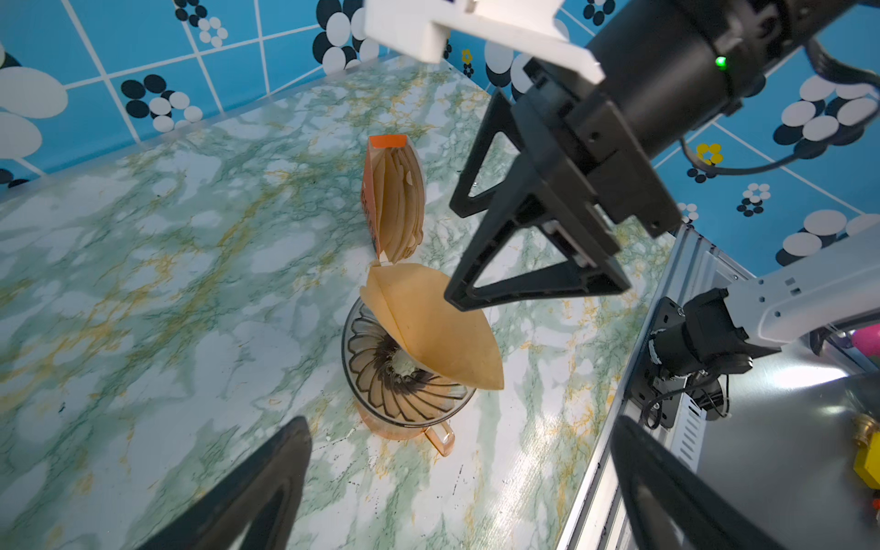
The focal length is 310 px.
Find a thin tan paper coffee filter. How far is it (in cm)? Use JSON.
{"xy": [401, 299], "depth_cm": 22.7}
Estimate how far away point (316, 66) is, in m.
0.607
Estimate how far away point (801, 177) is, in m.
0.510
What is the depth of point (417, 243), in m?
0.429
